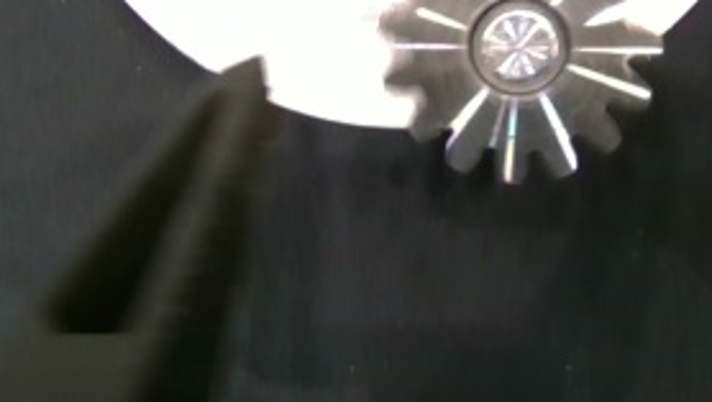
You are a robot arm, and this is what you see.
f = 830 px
Q1. So which is further, the point at (83, 259) or the point at (259, 101)?
A. the point at (259, 101) B. the point at (83, 259)
A1. A

Q2. Say which is more distant from the camera: the point at (206, 331) or the point at (623, 326).
A. the point at (206, 331) B. the point at (623, 326)
A2. B

Q3. Give me the range from the camera to the point at (103, 3).
A. 66.7 centimetres B. 8.3 centimetres C. 33.3 centimetres D. 16.6 centimetres
A3. D

Q4. Can you tell if the point at (572, 241) is more than 8.8 centimetres away from the camera?
A. No B. Yes
A4. B

Q5. In the actual world, the point at (572, 241) is how far from the point at (83, 259)?
A. 19.0 centimetres B. 10.3 centimetres
A5. B

